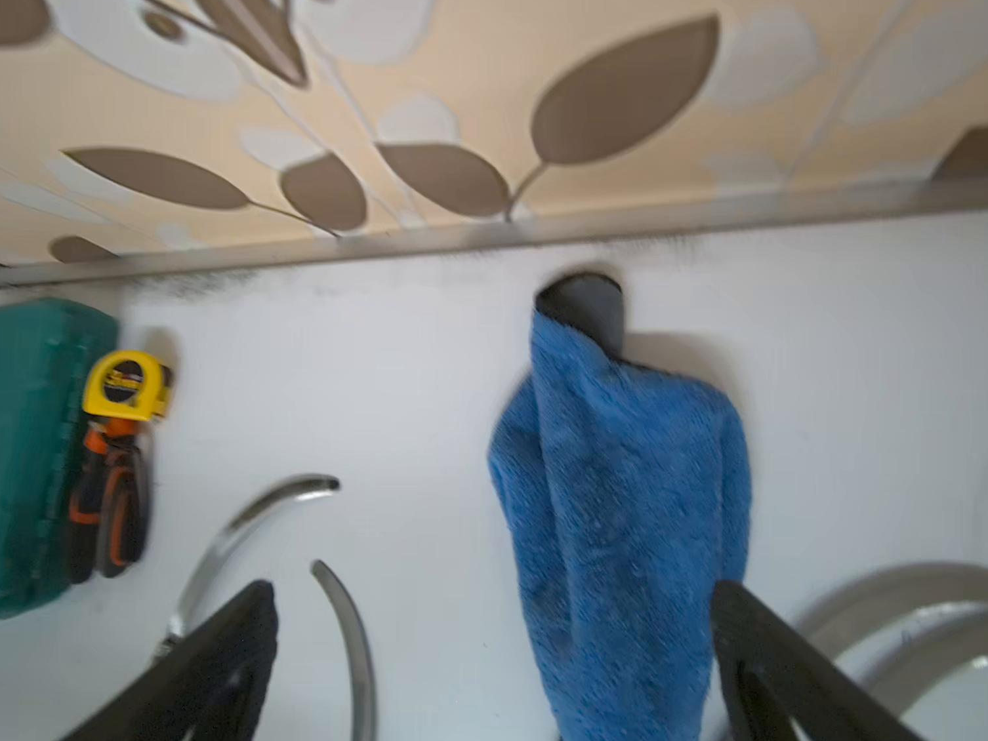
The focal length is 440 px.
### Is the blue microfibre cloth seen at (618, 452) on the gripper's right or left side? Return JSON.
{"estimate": "right"}

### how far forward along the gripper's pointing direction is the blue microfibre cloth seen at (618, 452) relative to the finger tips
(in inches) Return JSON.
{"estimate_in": 5.5}

